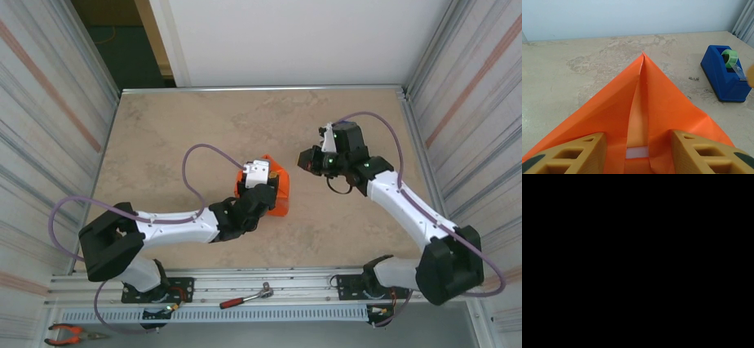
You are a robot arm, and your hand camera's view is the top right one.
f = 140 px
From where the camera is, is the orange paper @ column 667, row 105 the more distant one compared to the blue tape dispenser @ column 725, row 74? No.
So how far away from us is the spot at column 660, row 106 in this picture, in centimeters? 8.8 centimeters.
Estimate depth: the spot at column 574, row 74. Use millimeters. 373 millimeters.
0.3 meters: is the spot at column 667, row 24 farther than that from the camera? Yes.
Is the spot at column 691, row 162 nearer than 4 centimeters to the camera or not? No.
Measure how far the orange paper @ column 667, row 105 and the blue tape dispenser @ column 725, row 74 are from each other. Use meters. 0.303 meters.
